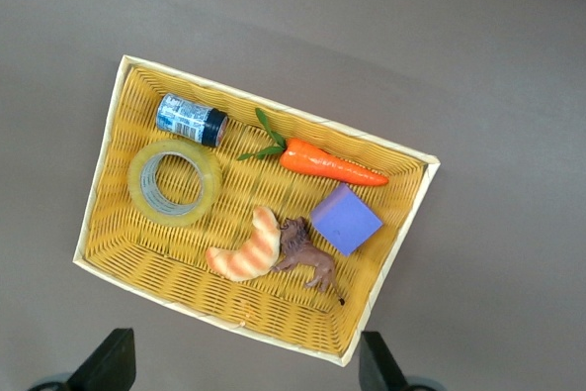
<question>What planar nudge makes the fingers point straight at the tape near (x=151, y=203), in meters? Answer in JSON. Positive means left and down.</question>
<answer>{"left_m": 0.147, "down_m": -0.017}</answer>
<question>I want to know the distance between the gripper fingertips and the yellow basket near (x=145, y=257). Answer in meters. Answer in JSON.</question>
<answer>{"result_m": 0.417}</answer>
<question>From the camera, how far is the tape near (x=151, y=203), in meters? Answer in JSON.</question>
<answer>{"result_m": 0.493}</answer>
